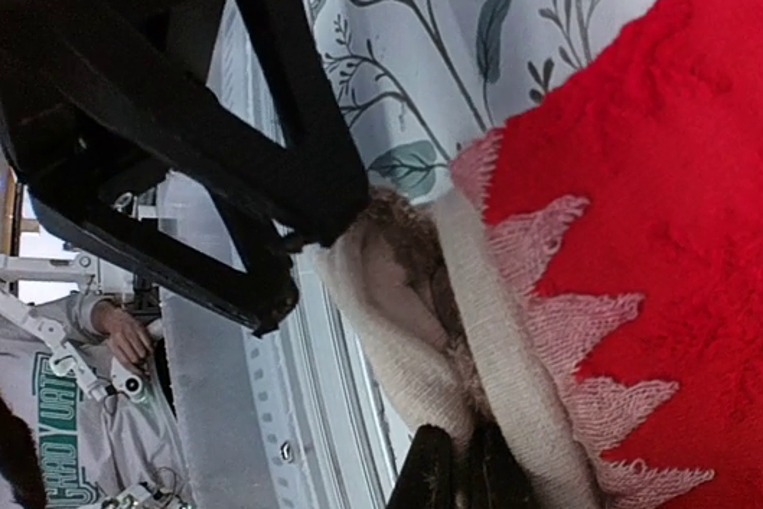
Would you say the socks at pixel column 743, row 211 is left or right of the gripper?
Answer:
right
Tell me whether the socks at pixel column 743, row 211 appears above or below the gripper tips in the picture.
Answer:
above
